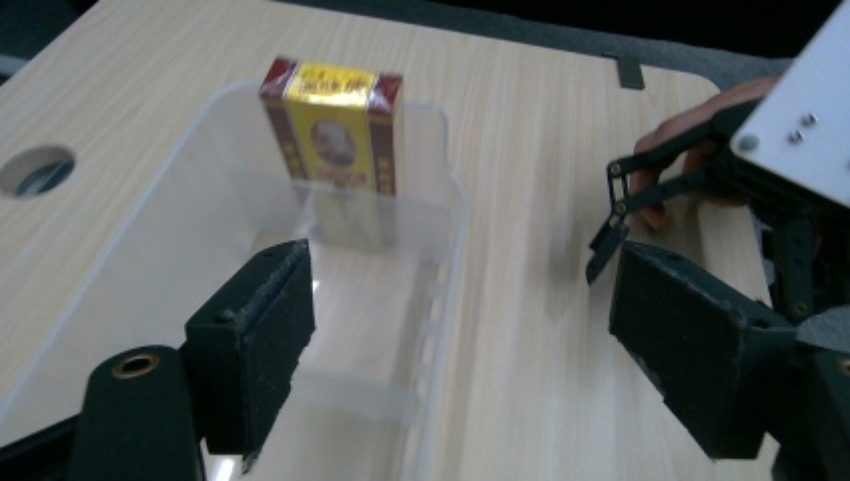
What should the robot do to move the container at column 225, row 205 to where the box at column 331, row 105 is? Give the distances along the camera's left/right, up/down and forward/back. Answer in inches. No need to be exact.
right 3 in, then up 1 in, then back 3 in

Is the box at column 331, row 105 under 5 in across? Reply YES or NO.
YES

